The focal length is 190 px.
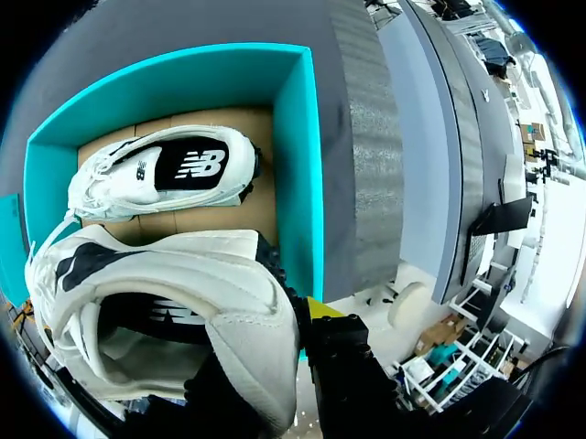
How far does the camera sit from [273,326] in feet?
0.225

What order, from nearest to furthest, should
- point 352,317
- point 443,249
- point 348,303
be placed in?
1. point 352,317
2. point 443,249
3. point 348,303

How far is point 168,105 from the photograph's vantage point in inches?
6.64

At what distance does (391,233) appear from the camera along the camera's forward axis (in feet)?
1.127

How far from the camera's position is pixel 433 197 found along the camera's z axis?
1.743ft

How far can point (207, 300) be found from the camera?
6.3 cm

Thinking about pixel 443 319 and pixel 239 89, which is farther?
pixel 443 319

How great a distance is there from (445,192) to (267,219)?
23.02 inches

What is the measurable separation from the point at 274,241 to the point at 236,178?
14.6cm

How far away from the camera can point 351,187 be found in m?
0.300

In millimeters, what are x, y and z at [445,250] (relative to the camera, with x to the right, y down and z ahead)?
(520, 88, 498)

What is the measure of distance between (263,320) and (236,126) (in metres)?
0.243

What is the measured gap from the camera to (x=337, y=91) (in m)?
0.258

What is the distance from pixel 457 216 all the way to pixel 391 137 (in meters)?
0.383

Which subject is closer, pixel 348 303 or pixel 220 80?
pixel 220 80

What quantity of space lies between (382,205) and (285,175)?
0.211m

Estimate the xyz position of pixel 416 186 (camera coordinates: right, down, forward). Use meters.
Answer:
(0.461, -0.141, 0.600)

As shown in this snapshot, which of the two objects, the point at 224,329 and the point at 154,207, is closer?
the point at 224,329

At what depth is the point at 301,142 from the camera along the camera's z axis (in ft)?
0.474

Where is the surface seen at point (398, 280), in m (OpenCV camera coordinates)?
(0.891, 0.466, 1.386)

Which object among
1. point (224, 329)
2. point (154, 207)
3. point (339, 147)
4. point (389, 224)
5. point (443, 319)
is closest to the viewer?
point (224, 329)

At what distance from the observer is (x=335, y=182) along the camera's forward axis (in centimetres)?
29.1

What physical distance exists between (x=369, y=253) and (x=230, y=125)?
0.314 meters
